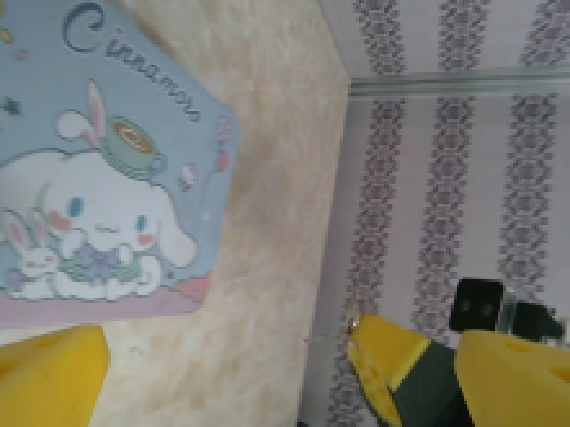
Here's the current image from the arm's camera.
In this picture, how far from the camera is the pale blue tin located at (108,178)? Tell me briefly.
It's about 0.148 m away.
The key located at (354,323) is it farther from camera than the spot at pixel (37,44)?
Yes.
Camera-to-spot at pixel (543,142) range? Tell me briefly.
Depth: 0.637 m.
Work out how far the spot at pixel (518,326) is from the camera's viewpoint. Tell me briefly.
Roughly 0.220 m.
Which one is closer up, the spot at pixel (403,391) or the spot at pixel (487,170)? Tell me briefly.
The spot at pixel (403,391).
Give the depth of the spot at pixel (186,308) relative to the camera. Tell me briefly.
Maybe 0.205 m.
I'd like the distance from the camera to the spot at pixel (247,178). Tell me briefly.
Around 0.395 m.
